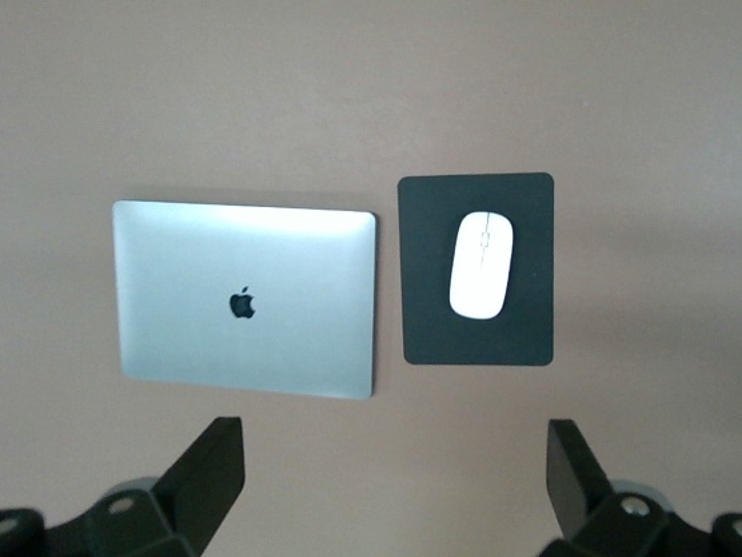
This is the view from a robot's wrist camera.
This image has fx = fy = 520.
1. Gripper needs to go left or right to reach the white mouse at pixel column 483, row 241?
right
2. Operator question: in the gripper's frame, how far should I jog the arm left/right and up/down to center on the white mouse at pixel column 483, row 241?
right 2.6 in, up 1.5 in
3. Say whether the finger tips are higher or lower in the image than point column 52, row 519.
higher
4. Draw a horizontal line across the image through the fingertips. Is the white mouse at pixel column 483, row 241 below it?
no
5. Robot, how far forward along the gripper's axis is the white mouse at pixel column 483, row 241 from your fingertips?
~14.5 in
